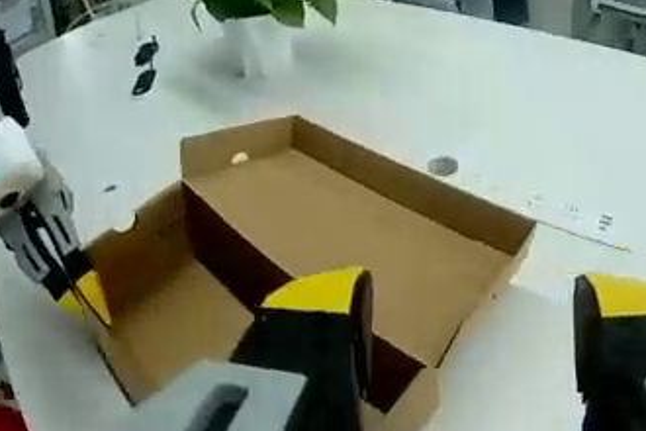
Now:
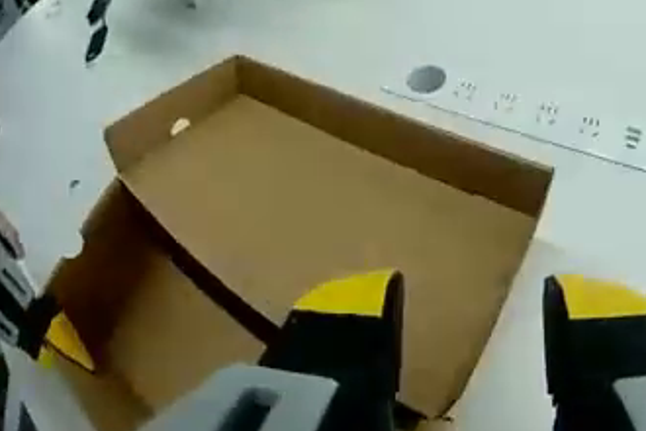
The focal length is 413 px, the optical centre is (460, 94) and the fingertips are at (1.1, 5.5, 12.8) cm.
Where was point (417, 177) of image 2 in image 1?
[427, 222]
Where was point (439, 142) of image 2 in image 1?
[447, 191]
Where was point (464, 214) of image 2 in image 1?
[463, 250]
